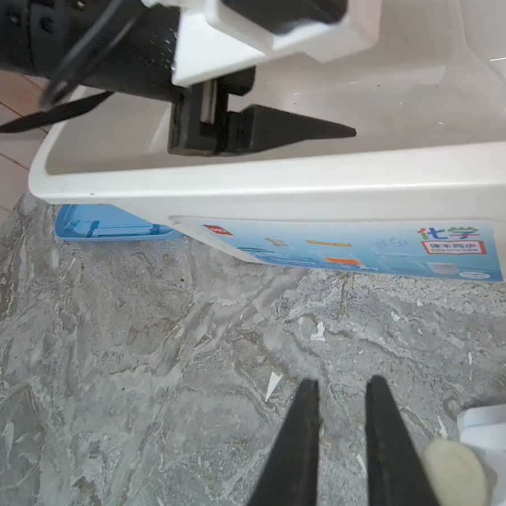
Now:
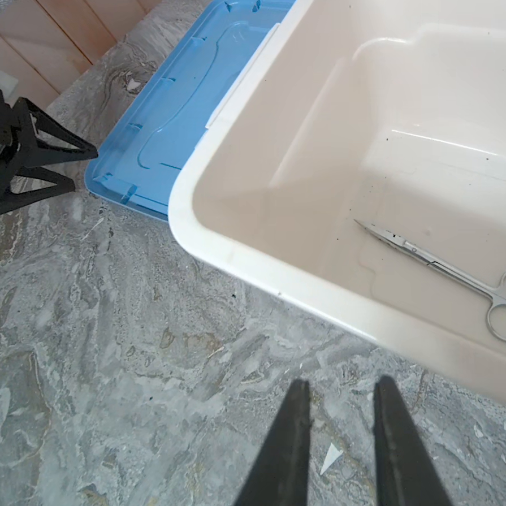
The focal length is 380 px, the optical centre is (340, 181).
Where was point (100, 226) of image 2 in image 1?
[73, 265]
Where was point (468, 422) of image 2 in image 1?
[386, 311]
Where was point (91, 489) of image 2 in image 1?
[81, 481]
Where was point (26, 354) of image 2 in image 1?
[24, 389]
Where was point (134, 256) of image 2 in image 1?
[101, 279]
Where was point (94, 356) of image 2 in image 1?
[76, 371]
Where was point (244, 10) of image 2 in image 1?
hidden
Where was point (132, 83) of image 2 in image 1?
hidden
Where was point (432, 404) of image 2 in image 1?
[354, 307]
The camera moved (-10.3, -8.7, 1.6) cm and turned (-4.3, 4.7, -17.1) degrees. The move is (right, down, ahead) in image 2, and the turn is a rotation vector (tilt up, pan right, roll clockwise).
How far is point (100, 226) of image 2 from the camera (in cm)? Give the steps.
In image 1: (73, 265)
Lens distortion: small, but non-square pixels can throw off triangulation
Depth: about 41.2 cm
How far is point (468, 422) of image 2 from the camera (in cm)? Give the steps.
In image 1: (386, 311)
Lens distortion: small, but non-square pixels can throw off triangulation
Depth: about 26.3 cm
